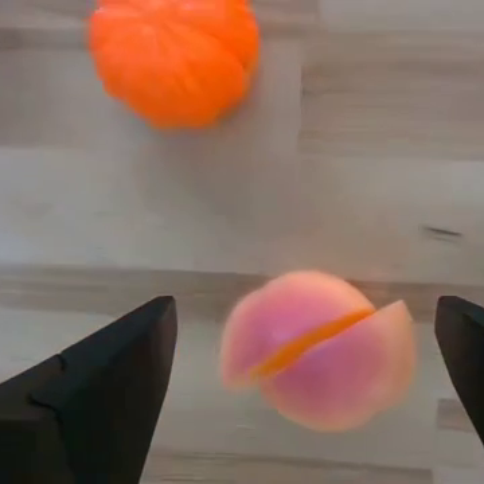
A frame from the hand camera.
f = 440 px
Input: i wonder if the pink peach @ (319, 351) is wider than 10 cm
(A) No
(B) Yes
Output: (A) No
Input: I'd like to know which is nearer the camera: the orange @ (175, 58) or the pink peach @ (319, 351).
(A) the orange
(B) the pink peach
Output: (A) the orange
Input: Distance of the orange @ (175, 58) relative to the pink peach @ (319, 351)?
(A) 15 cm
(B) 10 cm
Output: (B) 10 cm
